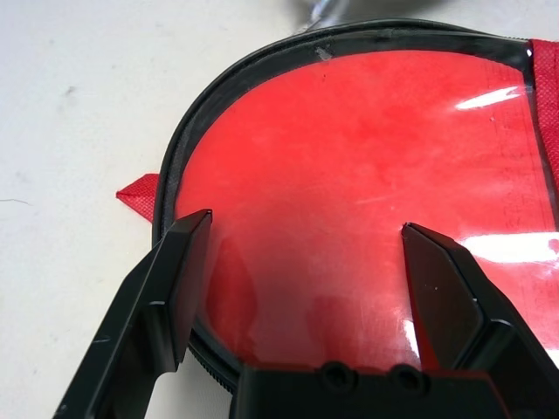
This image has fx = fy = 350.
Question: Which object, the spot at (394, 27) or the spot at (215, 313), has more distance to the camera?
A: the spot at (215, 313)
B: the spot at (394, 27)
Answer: B

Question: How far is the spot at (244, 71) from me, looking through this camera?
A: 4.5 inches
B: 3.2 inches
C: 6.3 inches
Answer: C

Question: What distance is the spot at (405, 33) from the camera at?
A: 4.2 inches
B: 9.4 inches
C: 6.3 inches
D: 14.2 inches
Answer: C

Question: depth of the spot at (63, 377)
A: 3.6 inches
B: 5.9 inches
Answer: B

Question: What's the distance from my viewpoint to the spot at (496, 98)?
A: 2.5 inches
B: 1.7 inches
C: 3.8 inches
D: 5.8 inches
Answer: D

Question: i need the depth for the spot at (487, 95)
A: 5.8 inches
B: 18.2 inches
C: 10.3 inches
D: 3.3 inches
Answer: A

